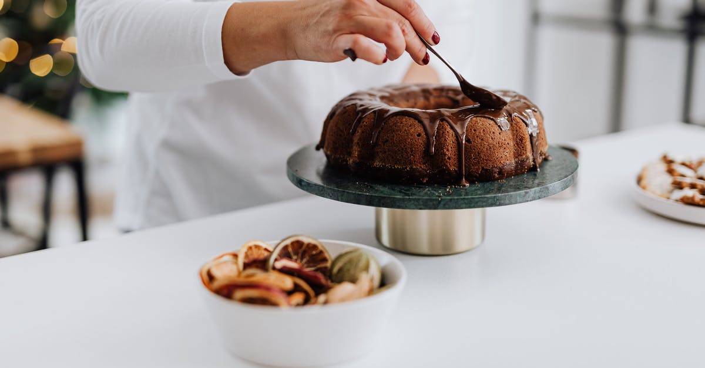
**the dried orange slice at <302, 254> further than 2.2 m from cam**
Nope

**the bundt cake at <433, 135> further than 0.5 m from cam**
Yep

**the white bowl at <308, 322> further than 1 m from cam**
Nope

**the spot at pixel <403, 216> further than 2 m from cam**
Nope

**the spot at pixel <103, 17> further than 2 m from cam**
Nope

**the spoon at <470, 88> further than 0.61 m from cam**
Yep

